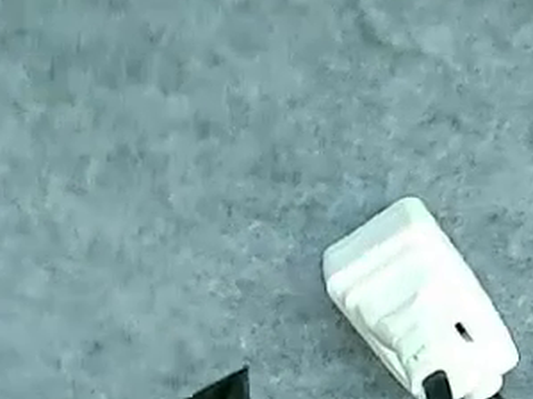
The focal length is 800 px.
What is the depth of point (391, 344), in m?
0.194
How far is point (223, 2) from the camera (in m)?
0.188
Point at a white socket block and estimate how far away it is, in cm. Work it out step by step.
Position in the image: (423, 301)
Opposite edges: (371, 350), (475, 275)
Apparent size = √((475 - 371)² + (350 - 275)²) = 128 px
Actual size ≈ 3.1 cm
Distance from the camera = focal length × actual size / apparent size = 800 × 3.1 / 128 = 19.4 cm
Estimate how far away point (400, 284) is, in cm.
19.1
